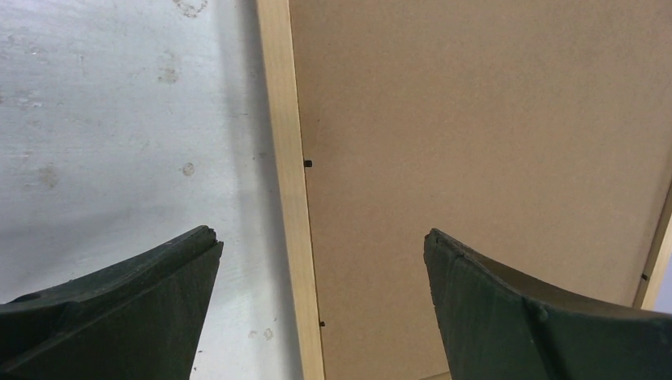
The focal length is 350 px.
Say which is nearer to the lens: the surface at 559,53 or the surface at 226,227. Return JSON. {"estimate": "surface at 226,227"}
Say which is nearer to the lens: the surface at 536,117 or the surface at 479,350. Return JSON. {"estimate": "surface at 479,350"}
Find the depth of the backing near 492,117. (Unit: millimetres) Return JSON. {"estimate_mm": 241}
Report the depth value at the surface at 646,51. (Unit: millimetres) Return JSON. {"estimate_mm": 258}
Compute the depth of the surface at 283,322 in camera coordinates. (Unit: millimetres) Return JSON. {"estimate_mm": 267}
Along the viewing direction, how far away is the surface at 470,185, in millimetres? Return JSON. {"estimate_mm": 253}
